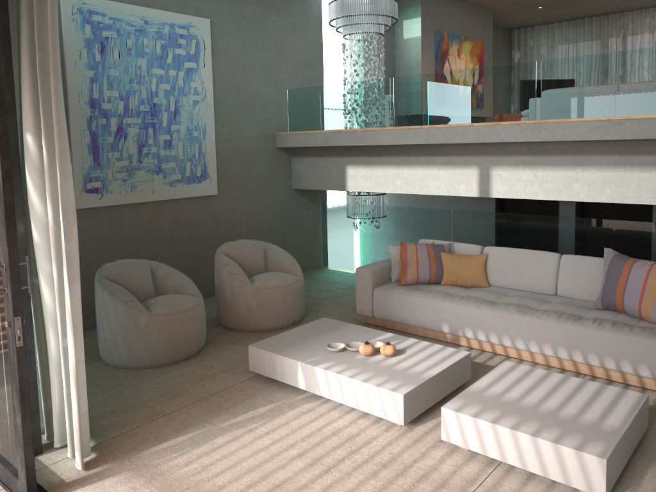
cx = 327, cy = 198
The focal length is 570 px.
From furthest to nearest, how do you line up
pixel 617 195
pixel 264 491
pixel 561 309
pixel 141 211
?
pixel 141 211 → pixel 617 195 → pixel 561 309 → pixel 264 491

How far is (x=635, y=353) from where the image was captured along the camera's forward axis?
13.1ft

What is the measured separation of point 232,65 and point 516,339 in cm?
451

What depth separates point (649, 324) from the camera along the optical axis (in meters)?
4.22

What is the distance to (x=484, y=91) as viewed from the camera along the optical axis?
18.9 ft

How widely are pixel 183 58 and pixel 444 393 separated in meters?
4.51

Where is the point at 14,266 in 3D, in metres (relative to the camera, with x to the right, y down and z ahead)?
(-1.54, 0.33, 2.77)

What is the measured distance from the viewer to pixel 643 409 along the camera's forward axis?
330 cm

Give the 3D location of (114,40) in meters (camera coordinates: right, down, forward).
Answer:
(-2.16, -1.60, 5.72)

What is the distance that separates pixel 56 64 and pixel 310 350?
2.60 meters

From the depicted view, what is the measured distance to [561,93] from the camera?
5.26m

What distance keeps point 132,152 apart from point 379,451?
402cm

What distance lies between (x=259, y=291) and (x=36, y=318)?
2.31 metres

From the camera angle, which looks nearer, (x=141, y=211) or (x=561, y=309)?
(x=561, y=309)

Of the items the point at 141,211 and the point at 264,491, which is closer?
the point at 264,491

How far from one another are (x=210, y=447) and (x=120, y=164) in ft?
11.0

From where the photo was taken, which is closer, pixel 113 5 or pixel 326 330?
pixel 326 330

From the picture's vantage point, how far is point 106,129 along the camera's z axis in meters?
5.69

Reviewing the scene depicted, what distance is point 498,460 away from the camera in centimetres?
319

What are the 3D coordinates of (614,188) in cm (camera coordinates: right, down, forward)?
(259, -9, 512)

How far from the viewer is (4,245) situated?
9.05 feet

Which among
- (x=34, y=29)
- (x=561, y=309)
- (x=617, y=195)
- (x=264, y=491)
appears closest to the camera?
(x=264, y=491)

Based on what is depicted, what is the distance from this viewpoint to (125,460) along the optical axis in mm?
3281
